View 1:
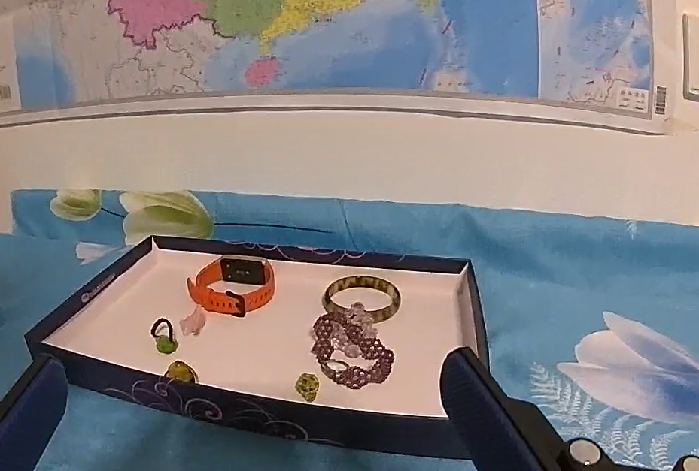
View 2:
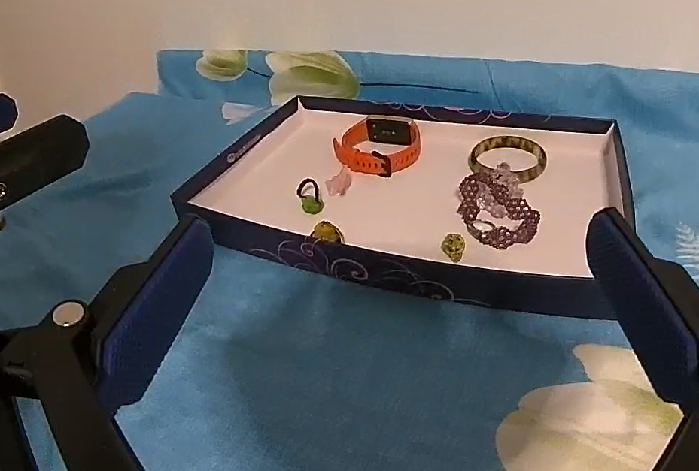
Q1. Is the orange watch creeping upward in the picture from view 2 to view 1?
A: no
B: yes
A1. A

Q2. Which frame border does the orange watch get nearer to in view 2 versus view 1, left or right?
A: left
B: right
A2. B

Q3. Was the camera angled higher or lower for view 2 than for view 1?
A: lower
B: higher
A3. A

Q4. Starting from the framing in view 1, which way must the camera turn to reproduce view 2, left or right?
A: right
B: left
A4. B

